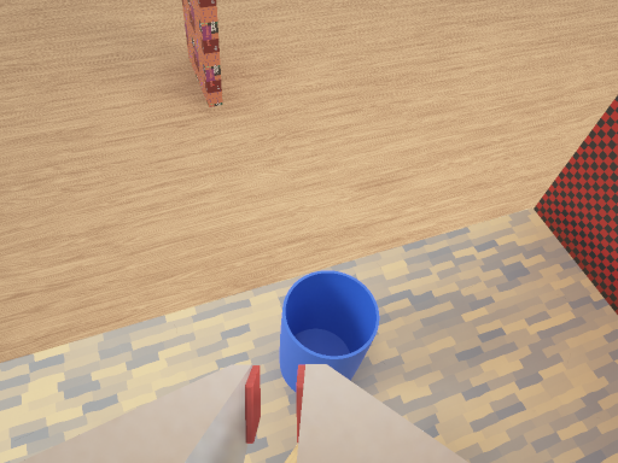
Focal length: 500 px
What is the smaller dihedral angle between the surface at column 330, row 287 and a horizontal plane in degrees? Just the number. 90
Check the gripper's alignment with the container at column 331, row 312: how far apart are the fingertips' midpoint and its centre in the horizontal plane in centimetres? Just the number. 15.6
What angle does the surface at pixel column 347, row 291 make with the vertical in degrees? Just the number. 0
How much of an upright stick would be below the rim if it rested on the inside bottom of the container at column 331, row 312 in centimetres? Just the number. 11.3
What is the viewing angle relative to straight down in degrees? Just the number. 36
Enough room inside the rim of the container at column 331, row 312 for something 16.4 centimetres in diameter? nope
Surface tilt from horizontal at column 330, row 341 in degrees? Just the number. 1
